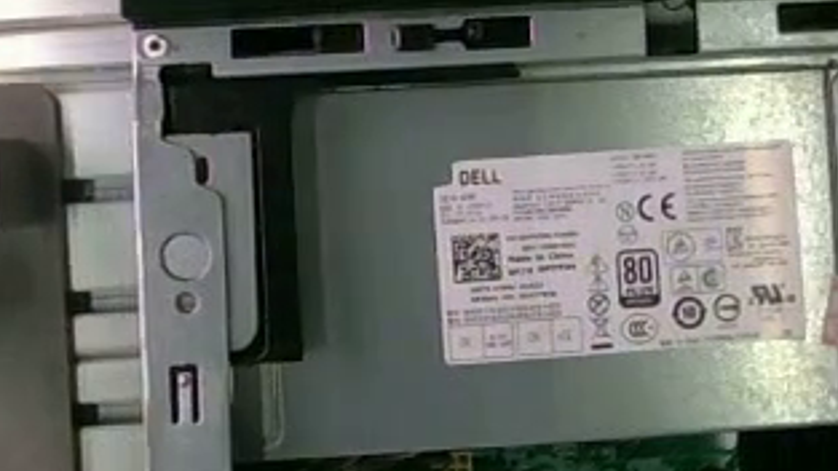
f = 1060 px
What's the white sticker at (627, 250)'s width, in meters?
It's about 0.042 meters across.
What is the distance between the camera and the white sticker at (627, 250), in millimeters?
Looks like 222 millimeters.
